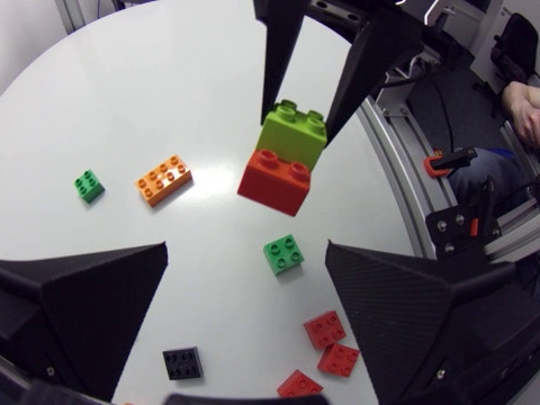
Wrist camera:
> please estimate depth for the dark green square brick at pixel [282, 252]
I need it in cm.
24.8 cm
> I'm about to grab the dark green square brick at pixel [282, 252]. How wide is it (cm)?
3.2 cm
